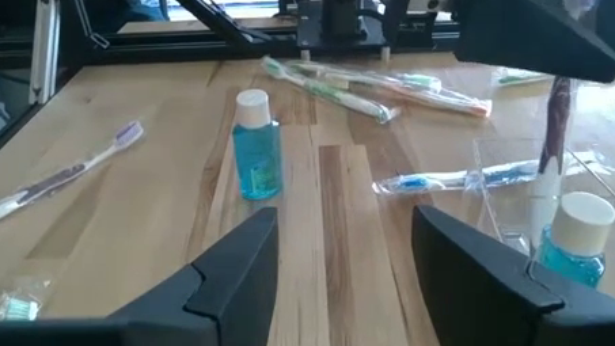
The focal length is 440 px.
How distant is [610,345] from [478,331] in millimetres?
29

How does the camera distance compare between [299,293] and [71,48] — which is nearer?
[299,293]

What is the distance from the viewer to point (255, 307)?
8.1 centimetres

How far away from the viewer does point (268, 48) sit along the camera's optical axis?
57.1cm

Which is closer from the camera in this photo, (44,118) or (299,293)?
(299,293)

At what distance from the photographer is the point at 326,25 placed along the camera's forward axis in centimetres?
57.0

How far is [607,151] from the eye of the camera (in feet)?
1.26

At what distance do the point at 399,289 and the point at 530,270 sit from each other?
0.701 feet

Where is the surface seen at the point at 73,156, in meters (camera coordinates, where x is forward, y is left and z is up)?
(0.408, 0.217, 0.015)

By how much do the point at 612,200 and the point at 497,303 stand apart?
0.34m

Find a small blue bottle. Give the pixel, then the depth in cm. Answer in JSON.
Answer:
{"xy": [573, 240], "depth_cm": 19.3}

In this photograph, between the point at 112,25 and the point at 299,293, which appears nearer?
the point at 299,293

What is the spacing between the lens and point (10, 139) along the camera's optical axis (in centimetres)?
43.8

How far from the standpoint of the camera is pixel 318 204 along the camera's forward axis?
34.4 cm

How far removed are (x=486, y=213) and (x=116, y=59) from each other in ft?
1.63

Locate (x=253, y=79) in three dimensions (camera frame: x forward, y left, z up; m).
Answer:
(0.529, 0.066, 0.114)

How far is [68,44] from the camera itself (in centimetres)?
55.7

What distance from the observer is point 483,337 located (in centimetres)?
7.4
